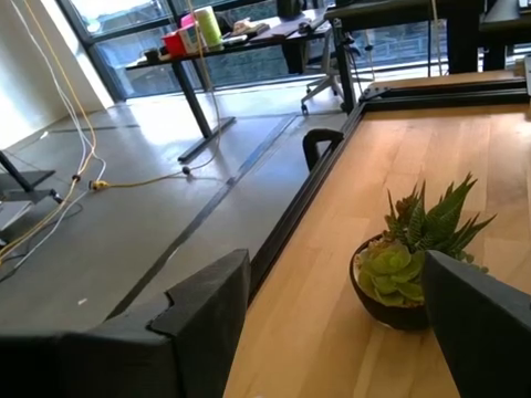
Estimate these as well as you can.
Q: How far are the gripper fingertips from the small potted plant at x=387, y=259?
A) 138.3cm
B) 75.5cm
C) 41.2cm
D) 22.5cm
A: D)
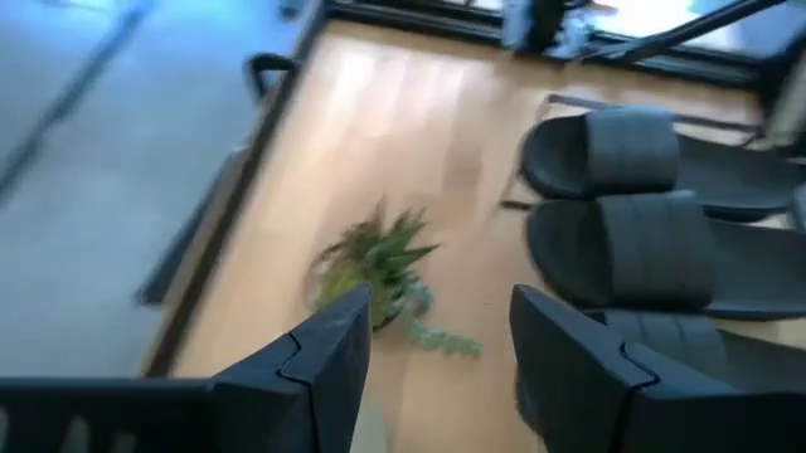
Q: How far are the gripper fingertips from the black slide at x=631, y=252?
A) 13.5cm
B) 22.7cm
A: B)
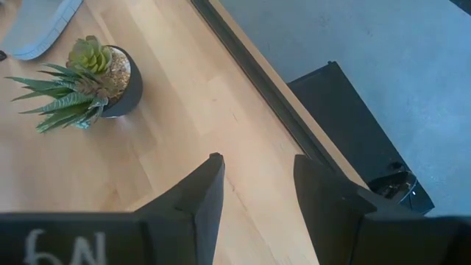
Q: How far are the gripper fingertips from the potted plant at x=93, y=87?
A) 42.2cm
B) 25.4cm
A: B)
